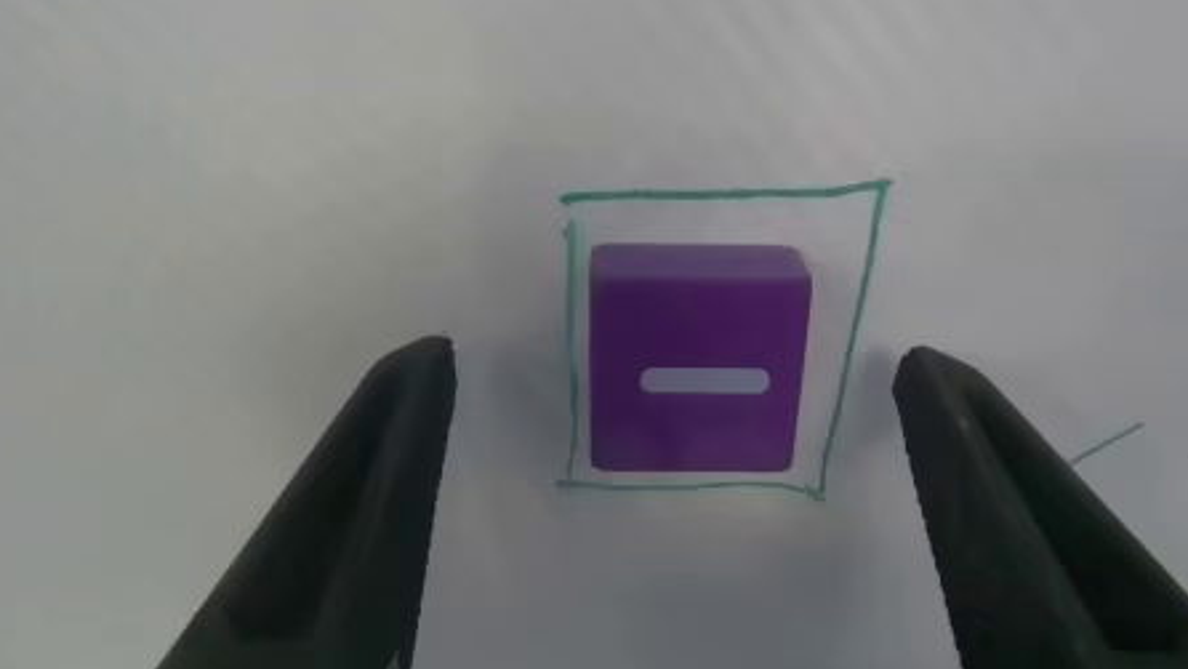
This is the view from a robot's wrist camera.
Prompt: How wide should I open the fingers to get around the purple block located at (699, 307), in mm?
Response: around 28 mm

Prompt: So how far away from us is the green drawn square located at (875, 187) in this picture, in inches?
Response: around 4.8 in

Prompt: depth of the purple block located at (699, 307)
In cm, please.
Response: around 11.2 cm

